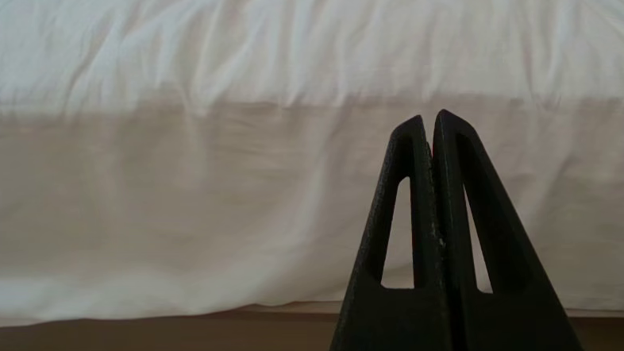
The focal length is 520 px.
<question>Find the depth of pixel column 97, row 10. Reply in plain English.</question>
<answer>Depth: 16.0 inches.</answer>
<question>Distance of pixel column 437, row 18 from the lens? Reply in plain English.</question>
<answer>Pixel column 437, row 18 sits about 13.8 inches away.</answer>
<question>How far is pixel column 153, row 125 from where the picture was taken? Reply in plain English.</question>
<answer>Looks like 14.9 inches.</answer>
<question>Depth estimate for pixel column 88, row 106, please. Reply in plain English.</question>
<answer>14.9 inches, roughly.</answer>
<question>Camera-to-pixel column 568, row 255 range? Reply in plain English.</question>
<answer>15.5 inches.</answer>
